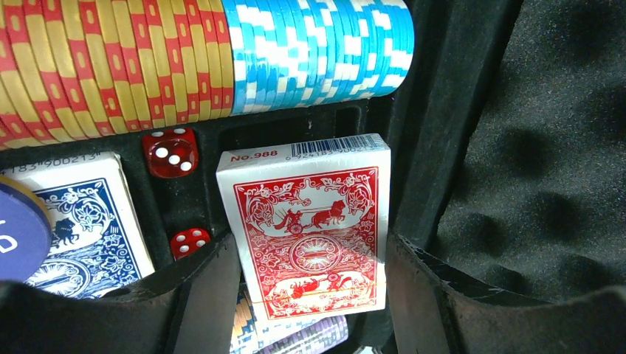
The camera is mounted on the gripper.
nearer of the point at [448, 15] and the point at [469, 165]: the point at [448, 15]
measured depth of the point at [273, 121]: 13 centimeters
sensor-to-point at [228, 258] distance: 12 centimeters
camera-to-point at [5, 251] distance: 10 centimeters
range the point at [5, 251] to the point at [273, 121]: 10 centimeters
the point at [286, 169] distance to camera: 12 centimeters
